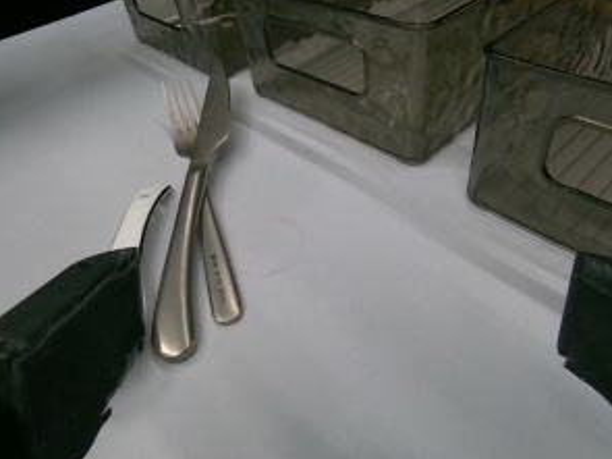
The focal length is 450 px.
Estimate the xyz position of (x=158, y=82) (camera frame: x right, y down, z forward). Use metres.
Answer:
(-0.120, -0.120, 0.366)

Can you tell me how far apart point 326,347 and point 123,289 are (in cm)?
10.8

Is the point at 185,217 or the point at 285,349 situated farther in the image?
the point at 185,217

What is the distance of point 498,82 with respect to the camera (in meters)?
0.178

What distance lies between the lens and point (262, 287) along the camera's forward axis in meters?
0.201

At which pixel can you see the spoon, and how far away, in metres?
(137, 210), 0.232 metres

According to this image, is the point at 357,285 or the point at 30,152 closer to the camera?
the point at 357,285

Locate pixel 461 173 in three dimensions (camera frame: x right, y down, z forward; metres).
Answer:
(0.082, -0.029, 0.237)

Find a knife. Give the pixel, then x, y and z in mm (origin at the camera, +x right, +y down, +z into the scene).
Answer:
(191,221), at (-57, -4, 224)

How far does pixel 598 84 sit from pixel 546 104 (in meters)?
0.019

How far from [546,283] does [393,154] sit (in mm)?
108

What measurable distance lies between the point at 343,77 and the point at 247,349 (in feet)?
0.718

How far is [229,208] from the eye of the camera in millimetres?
242

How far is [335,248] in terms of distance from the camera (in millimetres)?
211

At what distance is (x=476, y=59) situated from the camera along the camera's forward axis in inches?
9.21

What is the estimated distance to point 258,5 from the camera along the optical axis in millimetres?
266

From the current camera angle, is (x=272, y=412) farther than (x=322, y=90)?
No

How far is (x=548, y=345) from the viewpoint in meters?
0.163

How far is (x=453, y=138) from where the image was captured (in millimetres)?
259

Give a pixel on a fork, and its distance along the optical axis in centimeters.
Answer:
(181, 104), 33.0 centimeters
